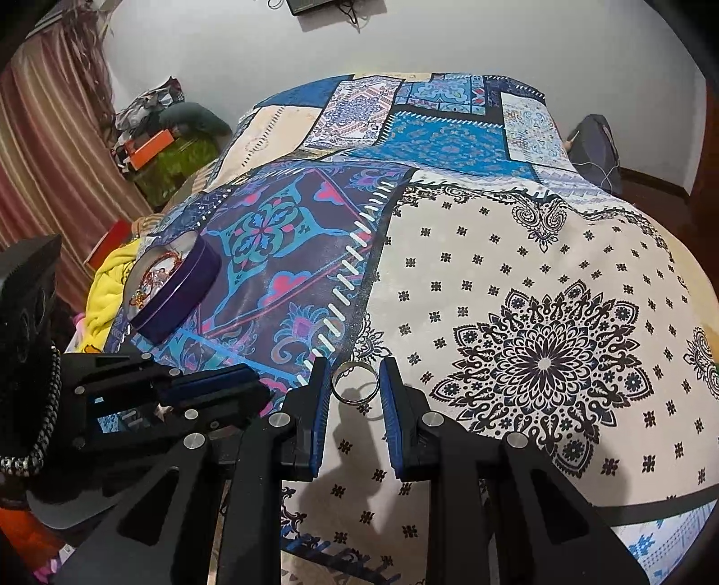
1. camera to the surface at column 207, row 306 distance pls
197 millimetres
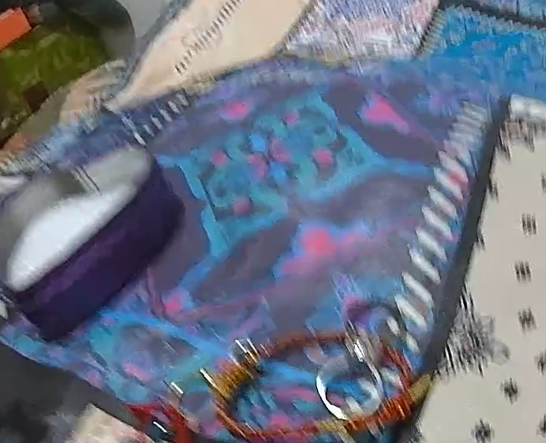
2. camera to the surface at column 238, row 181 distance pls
246 millimetres
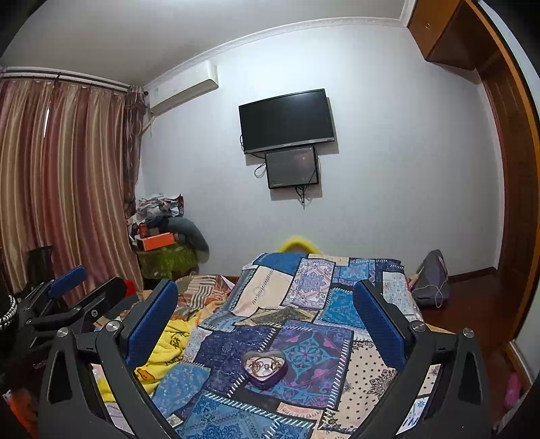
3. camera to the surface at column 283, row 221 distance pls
1723 millimetres
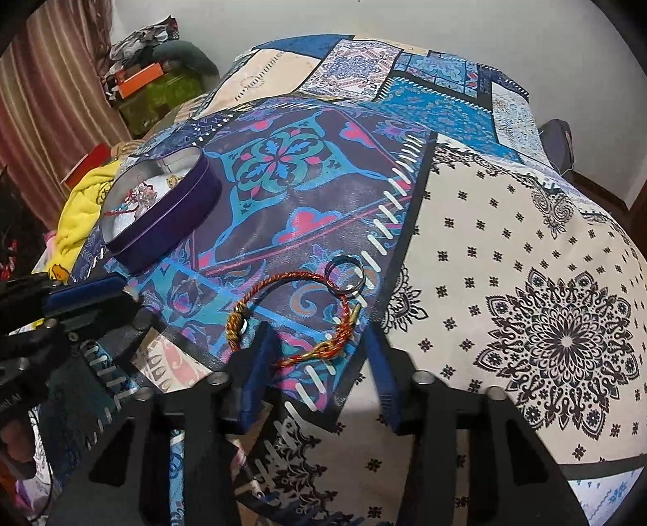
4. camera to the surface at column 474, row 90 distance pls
386 millimetres
